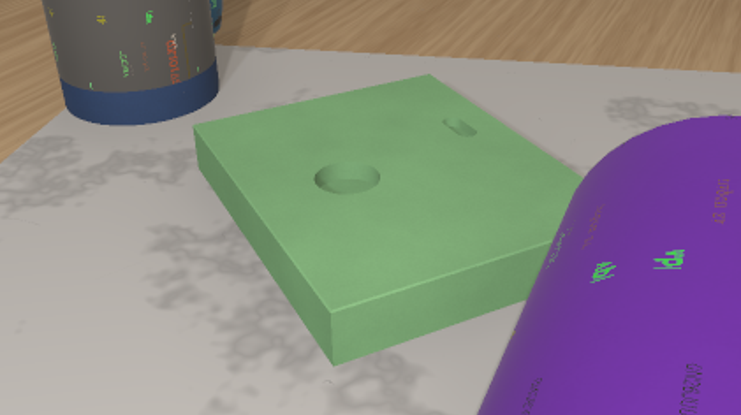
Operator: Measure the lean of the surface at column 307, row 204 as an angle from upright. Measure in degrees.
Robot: 90
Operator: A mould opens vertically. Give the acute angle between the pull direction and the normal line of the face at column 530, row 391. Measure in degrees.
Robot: 46
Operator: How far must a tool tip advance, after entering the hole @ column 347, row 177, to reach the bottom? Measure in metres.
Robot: 0.007
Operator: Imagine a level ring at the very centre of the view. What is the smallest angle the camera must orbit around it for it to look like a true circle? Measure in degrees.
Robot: 58
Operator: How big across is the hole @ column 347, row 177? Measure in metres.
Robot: 0.021
